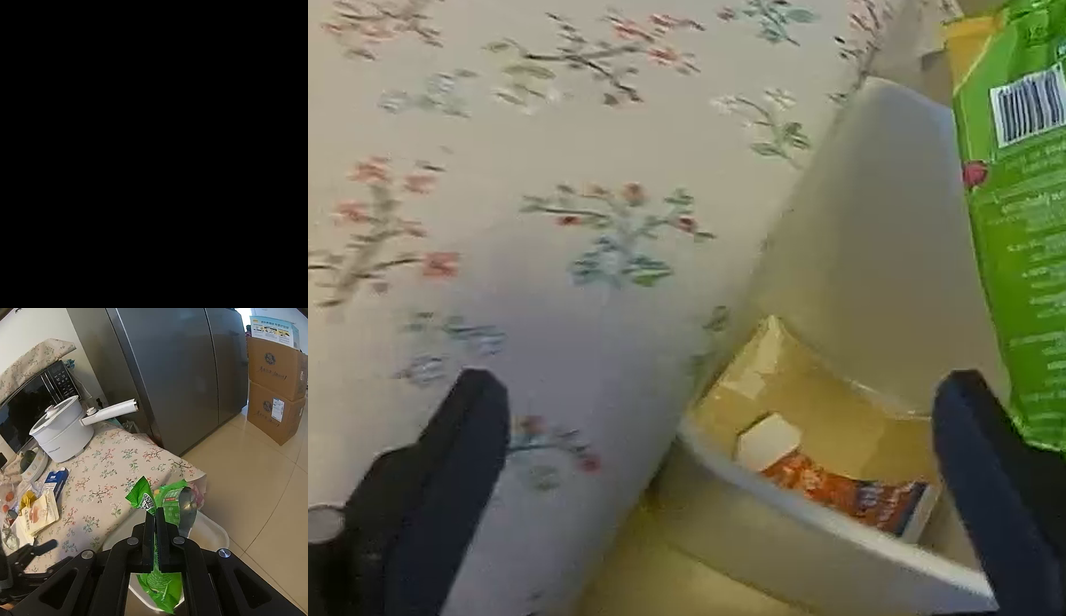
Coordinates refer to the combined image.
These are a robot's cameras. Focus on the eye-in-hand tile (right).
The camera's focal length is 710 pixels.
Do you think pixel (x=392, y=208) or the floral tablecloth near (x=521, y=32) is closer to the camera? pixel (x=392, y=208)
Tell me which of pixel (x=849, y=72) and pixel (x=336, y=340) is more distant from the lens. pixel (x=849, y=72)
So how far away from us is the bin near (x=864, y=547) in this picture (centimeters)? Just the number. 23.5
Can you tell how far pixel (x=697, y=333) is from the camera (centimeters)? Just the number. 20.6
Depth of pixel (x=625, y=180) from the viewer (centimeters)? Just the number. 22.5
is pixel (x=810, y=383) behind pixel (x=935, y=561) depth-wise Yes
